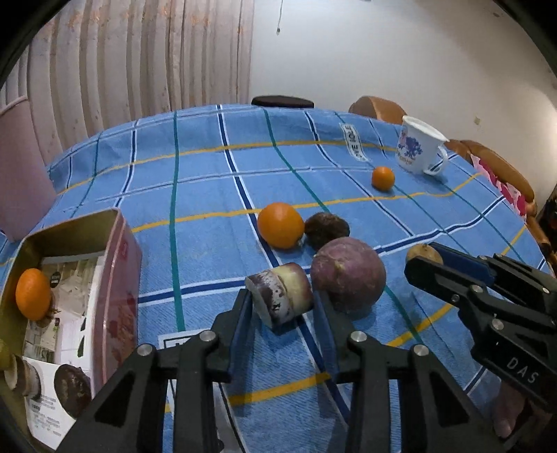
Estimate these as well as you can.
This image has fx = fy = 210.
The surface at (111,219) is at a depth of 13.2 centimetres.
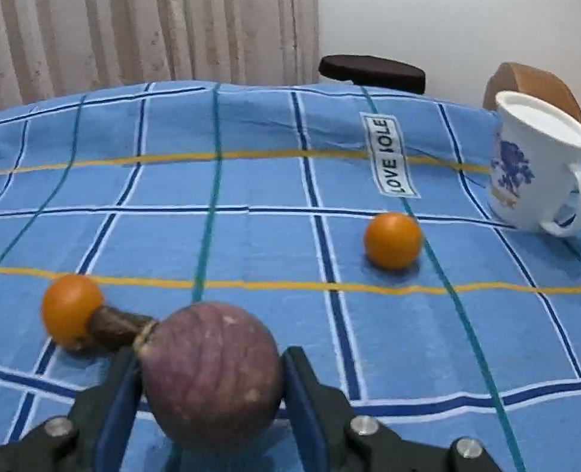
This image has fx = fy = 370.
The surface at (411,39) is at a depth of 210.0 centimetres.
